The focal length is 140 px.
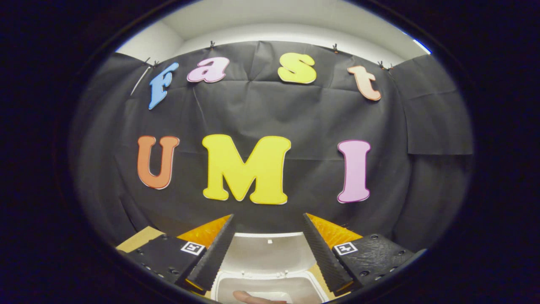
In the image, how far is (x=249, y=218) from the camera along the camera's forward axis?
1.602 ft

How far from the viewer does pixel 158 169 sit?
466mm

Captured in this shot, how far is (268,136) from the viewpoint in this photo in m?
0.497

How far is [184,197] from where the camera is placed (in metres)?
0.475

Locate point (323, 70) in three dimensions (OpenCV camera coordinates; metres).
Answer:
(0.262, -0.487, 0.512)

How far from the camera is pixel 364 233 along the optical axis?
0.492 meters

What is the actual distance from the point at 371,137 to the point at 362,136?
0.191 feet

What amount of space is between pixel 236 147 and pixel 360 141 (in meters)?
0.511

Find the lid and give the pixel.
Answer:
(268, 255)

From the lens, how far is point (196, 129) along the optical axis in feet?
1.613

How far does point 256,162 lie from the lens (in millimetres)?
492

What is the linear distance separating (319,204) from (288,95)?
1.702ft

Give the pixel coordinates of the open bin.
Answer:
(274, 289)

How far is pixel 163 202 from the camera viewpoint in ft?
1.501

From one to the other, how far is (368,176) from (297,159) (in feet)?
1.125

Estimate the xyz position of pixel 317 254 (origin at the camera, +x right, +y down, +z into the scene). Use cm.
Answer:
(3.7, 9.0, 7.6)
